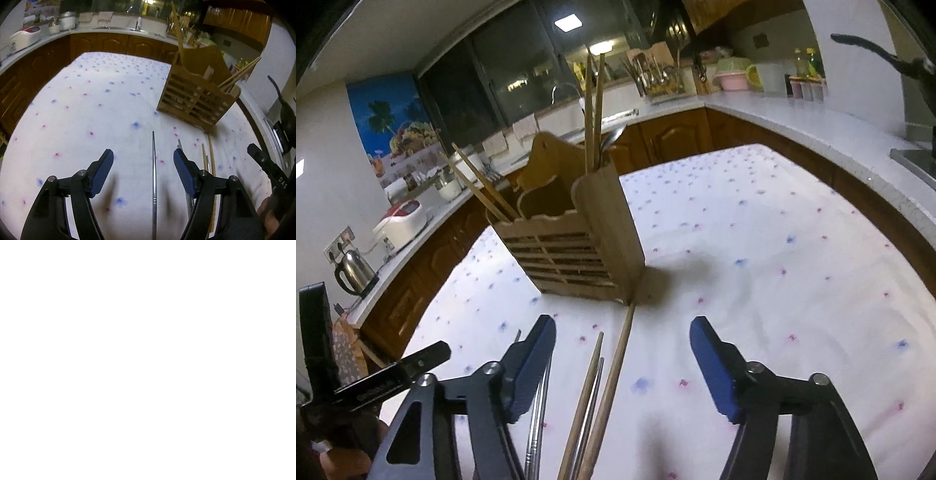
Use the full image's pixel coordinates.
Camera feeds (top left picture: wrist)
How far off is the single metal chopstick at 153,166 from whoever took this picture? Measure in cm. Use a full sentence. By my estimate, the single metal chopstick at 153,166 is 17.2 cm from the camera.
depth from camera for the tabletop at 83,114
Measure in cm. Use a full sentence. The range from the camera to the tabletop at 83,114 is 20.4 cm.
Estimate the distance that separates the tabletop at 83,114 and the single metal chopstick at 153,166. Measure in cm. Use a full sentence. The direct distance between the tabletop at 83,114 and the single metal chopstick at 153,166 works out to 16.2 cm.
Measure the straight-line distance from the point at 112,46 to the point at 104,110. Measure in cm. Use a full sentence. The real-world distance between the point at 112,46 and the point at 104,110 is approximately 111.5 cm.
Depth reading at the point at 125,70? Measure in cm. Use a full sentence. The camera sees the point at 125,70 at a depth of 35.3 cm.
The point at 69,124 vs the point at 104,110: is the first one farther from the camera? no
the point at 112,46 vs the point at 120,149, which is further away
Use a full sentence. Between the point at 112,46 and the point at 120,149, the more distant from the lens is the point at 112,46.
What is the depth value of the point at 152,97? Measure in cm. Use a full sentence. The distance between the lens and the point at 152,97 is 28.6 cm.
